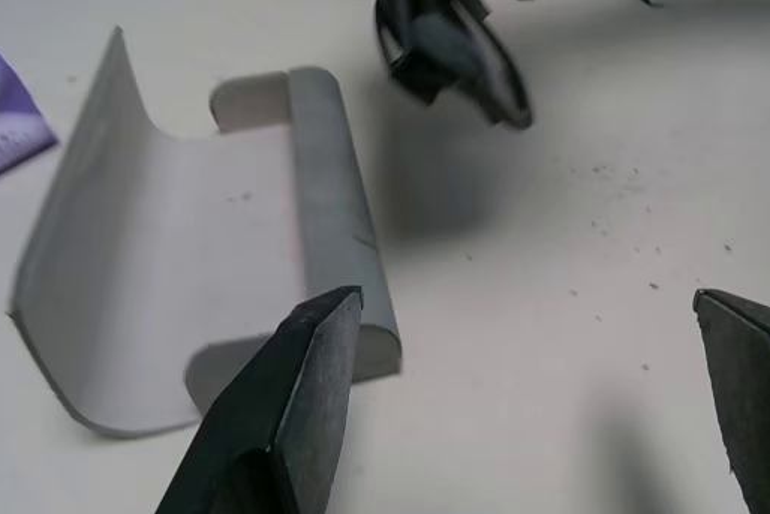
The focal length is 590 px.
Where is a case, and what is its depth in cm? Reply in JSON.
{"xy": [189, 255], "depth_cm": 21.2}
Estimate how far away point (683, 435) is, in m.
0.155
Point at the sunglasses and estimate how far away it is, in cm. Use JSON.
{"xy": [450, 44], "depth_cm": 15.4}
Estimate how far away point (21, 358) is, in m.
0.181
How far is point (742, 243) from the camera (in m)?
0.206
